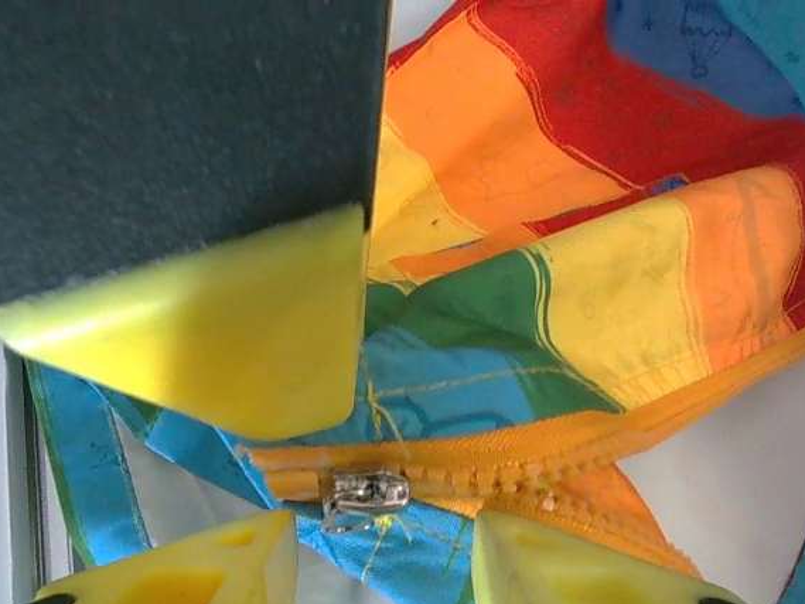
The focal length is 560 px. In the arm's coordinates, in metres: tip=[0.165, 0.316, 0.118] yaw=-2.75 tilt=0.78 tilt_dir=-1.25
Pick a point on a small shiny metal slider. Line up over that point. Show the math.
Small shiny metal slider: pixel (367, 492)
Going straight down, the gripper lands at: (361, 528)
Error right in the picture ≈ -0.002 m
Error up in the picture ≈ 0.007 m
Picture right, in the arm's axes = (cos(yaw), sin(yaw)) = (cos(-2.75), sin(-2.75)) = (-0.924, -0.382)
Picture up, in the arm's axes = (-sin(yaw), cos(yaw)) = (0.382, -0.924)
Move = error right * picture right + error up * picture up = -0.002 * (-0.924, -0.382) + 0.007 * (0.382, -0.924) = (0.005, -0.006) m
Target = tip + move = (0.165, 0.316) + (0.005, -0.006) = (0.170, 0.310) m
Distance to move = sqrt(0.005^2 + (-0.006)^2) = 0.008 m
Already lined up (within 0.02 m)? 0.008 < 0.02, so yes
